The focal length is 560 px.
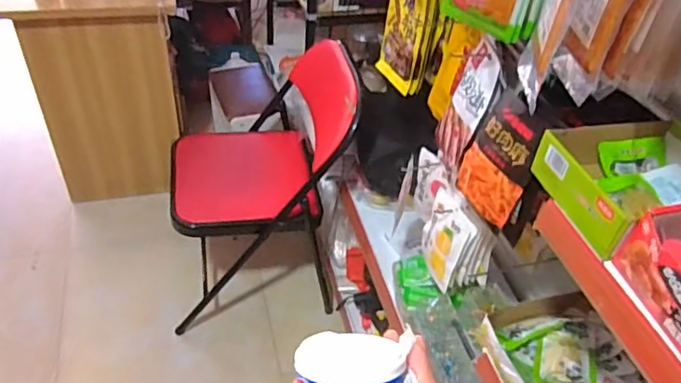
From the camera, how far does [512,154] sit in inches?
31.37

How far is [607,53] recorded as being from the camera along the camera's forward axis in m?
0.655

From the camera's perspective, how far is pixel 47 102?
1673 mm

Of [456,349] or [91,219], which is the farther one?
[91,219]

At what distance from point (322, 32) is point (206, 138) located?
19.76 inches

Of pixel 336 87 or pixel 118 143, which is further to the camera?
pixel 118 143

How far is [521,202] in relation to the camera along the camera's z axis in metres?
0.813

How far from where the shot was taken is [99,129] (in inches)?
69.39

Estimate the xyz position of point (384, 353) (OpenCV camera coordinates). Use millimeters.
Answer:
(27, 99, 340)

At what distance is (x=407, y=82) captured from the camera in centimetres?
118.4

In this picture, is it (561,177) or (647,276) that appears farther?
(561,177)

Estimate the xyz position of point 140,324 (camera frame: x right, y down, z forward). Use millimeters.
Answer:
(-578, 385, 1613)

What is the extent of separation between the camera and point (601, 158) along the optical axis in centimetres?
72.4

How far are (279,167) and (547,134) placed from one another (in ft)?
3.269

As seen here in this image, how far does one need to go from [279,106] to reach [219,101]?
1.228 feet

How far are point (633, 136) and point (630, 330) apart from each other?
0.290m

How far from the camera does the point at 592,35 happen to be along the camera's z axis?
64.7cm

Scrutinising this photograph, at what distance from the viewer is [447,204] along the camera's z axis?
1.035 meters

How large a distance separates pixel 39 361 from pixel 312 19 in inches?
48.73

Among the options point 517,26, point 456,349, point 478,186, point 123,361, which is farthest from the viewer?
point 123,361

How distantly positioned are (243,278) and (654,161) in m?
1.238

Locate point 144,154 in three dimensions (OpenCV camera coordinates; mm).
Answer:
(-651, -122, 1860)

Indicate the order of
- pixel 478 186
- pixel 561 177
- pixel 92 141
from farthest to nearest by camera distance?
pixel 92 141
pixel 478 186
pixel 561 177
